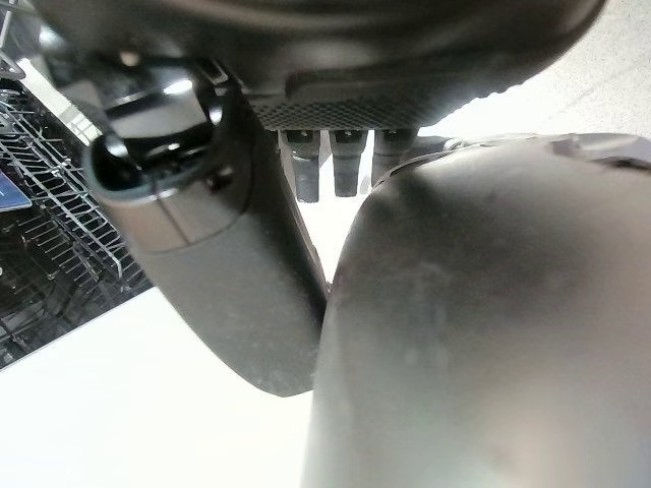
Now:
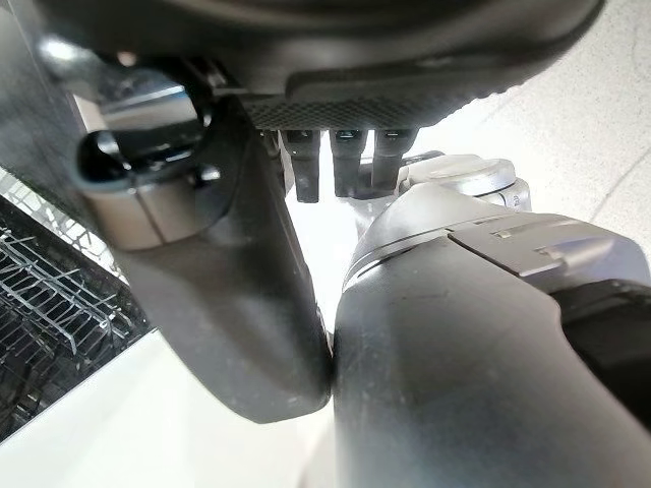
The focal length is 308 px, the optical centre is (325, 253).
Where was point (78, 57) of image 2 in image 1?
moved
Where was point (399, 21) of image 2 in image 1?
on the gripper
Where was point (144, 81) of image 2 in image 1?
moved
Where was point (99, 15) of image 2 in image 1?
on the gripper
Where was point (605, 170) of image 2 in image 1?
out of view
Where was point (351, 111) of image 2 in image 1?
on the gripper
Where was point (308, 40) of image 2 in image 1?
on the gripper
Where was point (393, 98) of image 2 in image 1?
on the gripper
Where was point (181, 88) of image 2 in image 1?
moved
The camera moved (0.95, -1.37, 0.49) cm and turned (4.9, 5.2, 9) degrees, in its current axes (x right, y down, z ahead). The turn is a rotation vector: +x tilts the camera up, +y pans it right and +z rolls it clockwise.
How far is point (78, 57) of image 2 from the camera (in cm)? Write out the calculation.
Same point in image 1: it moved, so can't triangulate
Depth by eye ≈ 4.5 cm
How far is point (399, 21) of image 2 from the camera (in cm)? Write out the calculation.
Same point in image 1: it moves with the camera, so can't triangulate
Depth by eye ≈ 4.5 cm
